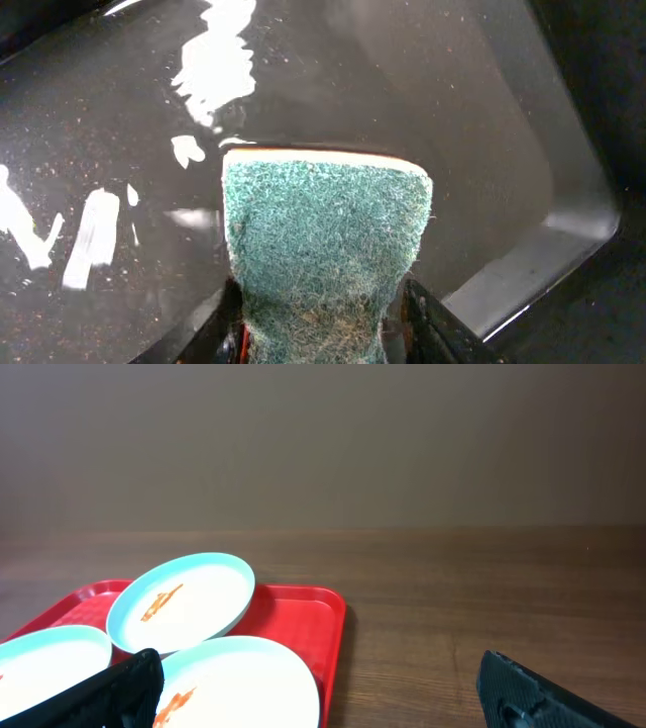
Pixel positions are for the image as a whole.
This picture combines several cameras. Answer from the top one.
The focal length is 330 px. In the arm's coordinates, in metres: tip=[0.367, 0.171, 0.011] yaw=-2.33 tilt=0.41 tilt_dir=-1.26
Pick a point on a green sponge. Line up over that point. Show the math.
Green sponge: pixel (323, 233)
Where the gripper would land: (320, 299)
Error right in the image ≈ -0.001 m
Error up in the image ≈ 0.021 m
Image right, in the arm's axes = (cos(yaw), sin(yaw)) = (cos(-2.33), sin(-2.33)) = (-0.688, -0.725)
Image up, in the arm's axes = (-sin(yaw), cos(yaw)) = (0.725, -0.688)
Move = error right · image right + error up · image up = -0.001 · (-0.688, -0.725) + 0.021 · (0.725, -0.688) = (0.016, -0.014) m
Goal = tip + move = (0.367, 0.171) + (0.016, -0.014) = (0.383, 0.157) m
Length of the move = √(0.016² + (-0.014)²) = 0.021 m
Lined up to begin with (within 0.02 m)? 0.021 ≥ 0.02, so no
